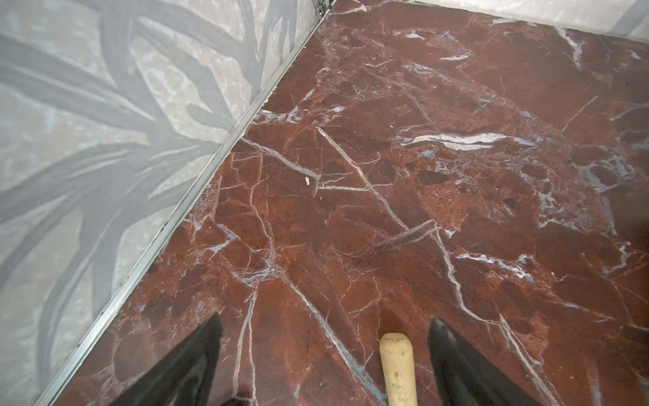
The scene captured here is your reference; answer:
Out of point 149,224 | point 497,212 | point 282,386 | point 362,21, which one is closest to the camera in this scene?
point 282,386

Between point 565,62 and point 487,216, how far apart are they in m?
0.202

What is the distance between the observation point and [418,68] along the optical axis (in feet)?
0.882

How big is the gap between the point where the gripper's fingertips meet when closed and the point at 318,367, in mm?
104

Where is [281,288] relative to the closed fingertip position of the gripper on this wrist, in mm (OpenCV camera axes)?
(-36, 19, 104)

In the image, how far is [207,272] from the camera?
211mm

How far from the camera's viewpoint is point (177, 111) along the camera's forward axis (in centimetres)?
25.5

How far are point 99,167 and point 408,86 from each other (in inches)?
12.75

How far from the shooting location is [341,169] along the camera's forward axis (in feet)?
0.764

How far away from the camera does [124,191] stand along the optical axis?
23.6 centimetres

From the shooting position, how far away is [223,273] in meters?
0.209

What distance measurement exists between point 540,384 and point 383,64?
0.310 m

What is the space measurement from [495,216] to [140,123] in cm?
34.4

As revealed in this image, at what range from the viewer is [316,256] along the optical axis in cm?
20.4

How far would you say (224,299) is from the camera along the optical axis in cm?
20.1

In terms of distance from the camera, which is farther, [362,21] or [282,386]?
[362,21]

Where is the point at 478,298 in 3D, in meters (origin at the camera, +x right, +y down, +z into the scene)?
(0.121, 0.070, 0.177)

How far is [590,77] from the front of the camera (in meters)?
0.237

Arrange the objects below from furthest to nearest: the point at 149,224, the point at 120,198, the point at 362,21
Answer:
1. the point at 362,21
2. the point at 149,224
3. the point at 120,198

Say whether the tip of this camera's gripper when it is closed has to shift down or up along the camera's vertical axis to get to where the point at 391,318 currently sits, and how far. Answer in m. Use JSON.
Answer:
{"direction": "down", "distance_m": 0.035}

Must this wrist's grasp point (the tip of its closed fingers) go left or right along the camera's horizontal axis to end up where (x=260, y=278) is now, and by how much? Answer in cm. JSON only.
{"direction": "left", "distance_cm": 5.5}

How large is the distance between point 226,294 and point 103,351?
113mm

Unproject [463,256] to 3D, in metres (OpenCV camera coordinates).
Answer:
(0.117, 0.042, 0.190)

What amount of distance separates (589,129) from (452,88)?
12.7 cm

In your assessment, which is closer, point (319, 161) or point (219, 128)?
point (319, 161)

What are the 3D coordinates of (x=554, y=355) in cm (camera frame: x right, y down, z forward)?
(16.3, 10.0, 16.0)

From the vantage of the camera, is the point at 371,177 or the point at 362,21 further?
the point at 362,21
